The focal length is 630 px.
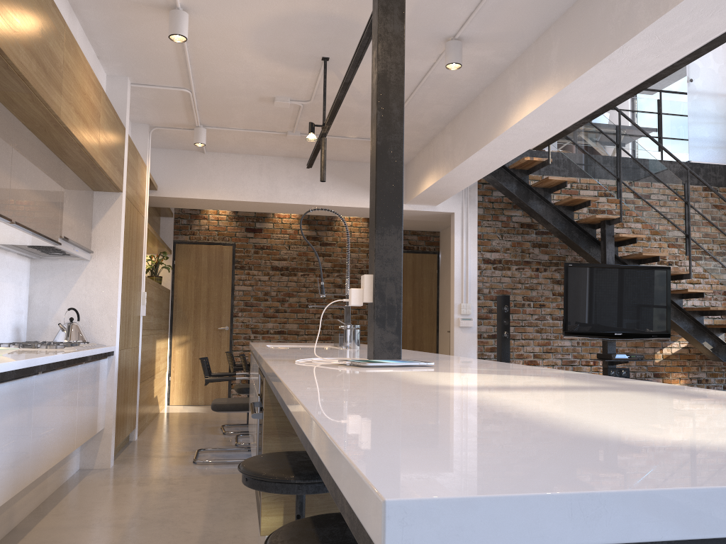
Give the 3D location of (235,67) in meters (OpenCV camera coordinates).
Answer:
(-0.91, -1.53, 4.49)

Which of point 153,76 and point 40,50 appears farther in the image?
point 153,76

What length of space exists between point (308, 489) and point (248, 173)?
5.48 meters

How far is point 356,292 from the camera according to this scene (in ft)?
7.07

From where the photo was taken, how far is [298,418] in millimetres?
917

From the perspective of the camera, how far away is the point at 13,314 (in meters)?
4.17

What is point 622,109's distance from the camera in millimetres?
7762

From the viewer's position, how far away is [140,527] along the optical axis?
3173mm

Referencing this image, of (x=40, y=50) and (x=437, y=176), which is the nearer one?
(x=40, y=50)

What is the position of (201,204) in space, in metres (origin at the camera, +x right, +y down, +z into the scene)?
(-1.77, -0.85, 6.91)

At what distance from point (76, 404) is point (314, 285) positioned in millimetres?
5028

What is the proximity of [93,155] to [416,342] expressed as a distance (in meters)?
5.82

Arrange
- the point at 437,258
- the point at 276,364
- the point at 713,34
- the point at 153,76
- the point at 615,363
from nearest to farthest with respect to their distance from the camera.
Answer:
the point at 276,364 < the point at 713,34 < the point at 153,76 < the point at 615,363 < the point at 437,258

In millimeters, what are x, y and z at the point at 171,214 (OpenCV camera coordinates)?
(-2425, -856, 7979)

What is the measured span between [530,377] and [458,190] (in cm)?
498

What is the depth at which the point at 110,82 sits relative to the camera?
466cm

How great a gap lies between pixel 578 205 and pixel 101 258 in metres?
4.79

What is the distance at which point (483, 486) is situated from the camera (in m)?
0.43

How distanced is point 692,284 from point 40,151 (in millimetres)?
7241

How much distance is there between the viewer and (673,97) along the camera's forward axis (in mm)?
9550

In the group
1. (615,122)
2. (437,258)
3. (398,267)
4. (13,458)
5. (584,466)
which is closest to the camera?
(584,466)

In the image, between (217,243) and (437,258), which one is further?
(437,258)

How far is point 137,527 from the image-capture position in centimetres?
317
